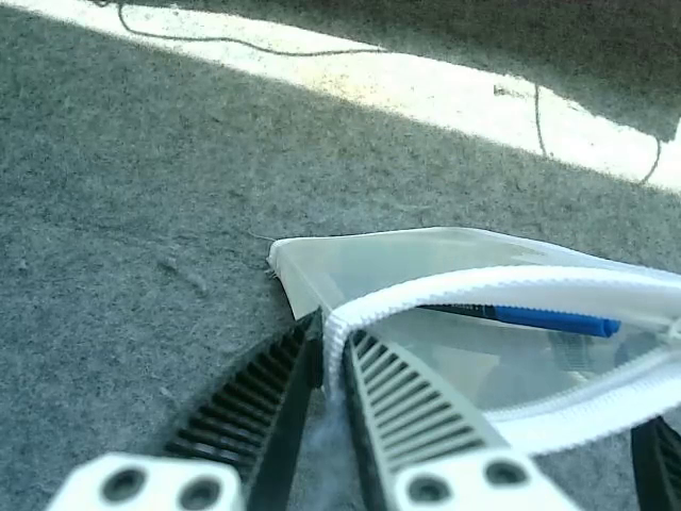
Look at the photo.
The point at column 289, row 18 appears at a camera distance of 36 centimeters.
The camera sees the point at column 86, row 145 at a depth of 32 centimeters.
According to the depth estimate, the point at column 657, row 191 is 35 centimeters from the camera.
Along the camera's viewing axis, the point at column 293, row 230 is 32 centimeters out.
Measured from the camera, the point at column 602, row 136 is 36 centimeters away.
